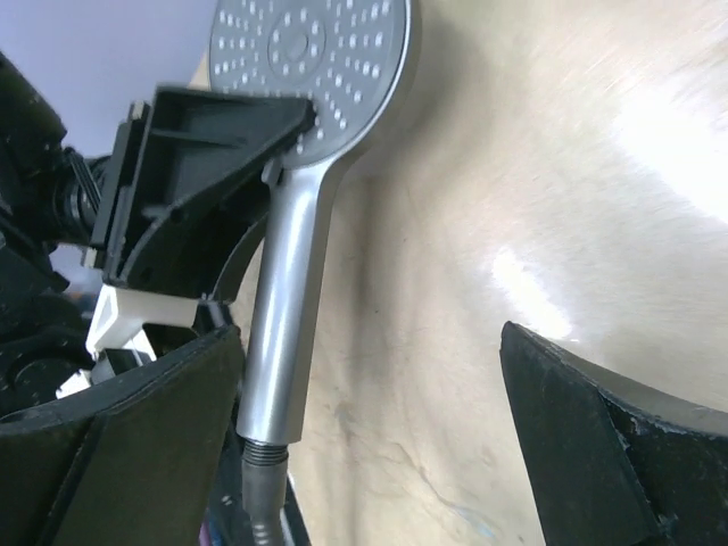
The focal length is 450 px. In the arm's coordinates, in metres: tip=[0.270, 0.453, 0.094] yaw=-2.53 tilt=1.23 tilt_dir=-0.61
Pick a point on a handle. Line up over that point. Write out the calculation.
Handle: pixel (286, 296)
Spot straight below the gripper: (487, 345)
Offset right in the picture ≈ -0.065 m
Offset up in the picture ≈ 0.022 m
Picture right, in the arm's axes = (cos(yaw), sin(yaw)) = (cos(-2.53), sin(-2.53)) = (-0.819, -0.574)
Picture up, in the arm's axes = (-sin(yaw), cos(yaw)) = (0.574, -0.819)
Move = offset right × picture right + offset up × picture up = -0.065 × (-0.819, -0.574) + 0.022 × (0.574, -0.819) = (0.066, 0.019) m
New position = tip + move = (0.270, 0.453) + (0.066, 0.019) = (0.336, 0.472) m
Distance to move = √(0.066² + 0.019²) = 0.069 m
Lined up to begin with (within 0.02 m)? 0.069 ≥ 0.02, so no
